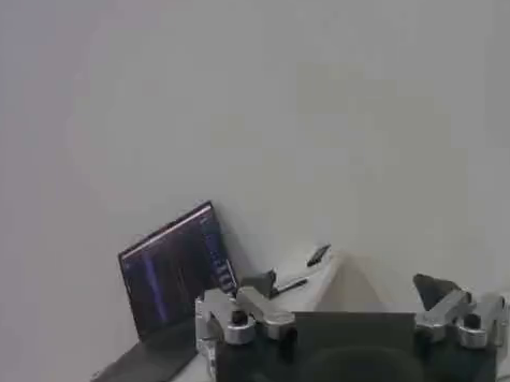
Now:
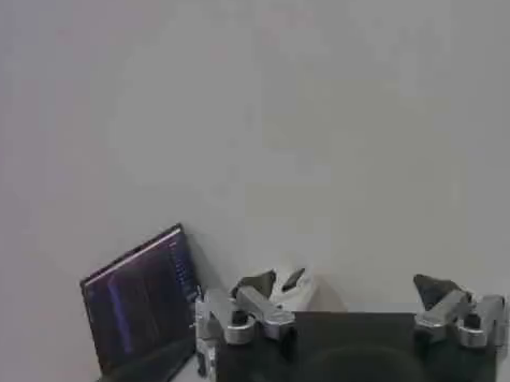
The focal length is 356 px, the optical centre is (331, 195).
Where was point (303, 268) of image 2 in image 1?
[328, 244]
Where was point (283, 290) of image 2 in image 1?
[309, 265]
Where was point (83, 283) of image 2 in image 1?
[120, 256]
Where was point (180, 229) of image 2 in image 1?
[210, 206]
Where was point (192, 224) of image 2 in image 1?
[222, 202]
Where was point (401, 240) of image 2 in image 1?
[423, 219]
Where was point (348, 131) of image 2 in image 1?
[373, 111]
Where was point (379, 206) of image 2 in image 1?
[403, 186]
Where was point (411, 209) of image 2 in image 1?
[434, 189]
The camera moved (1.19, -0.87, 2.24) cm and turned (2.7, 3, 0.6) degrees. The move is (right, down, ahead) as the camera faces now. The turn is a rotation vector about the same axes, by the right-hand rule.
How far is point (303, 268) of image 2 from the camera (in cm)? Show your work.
In image 1: (328, 244)
Lens distortion: small
Without the rotation = (328, 244) rotated by (-2.7, -3, -0.6) degrees = (310, 261)
Shift in x = 310 − 303 = 7 px, too small to triangulate
Depth ≈ 78.2 cm
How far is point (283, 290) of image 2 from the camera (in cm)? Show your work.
In image 1: (309, 265)
Lens distortion: small
Without the rotation = (309, 265) rotated by (-2.7, -3, -0.6) degrees = (291, 283)
Shift in x = 291 − 283 = 8 px, too small to triangulate
Depth ≈ 72.2 cm
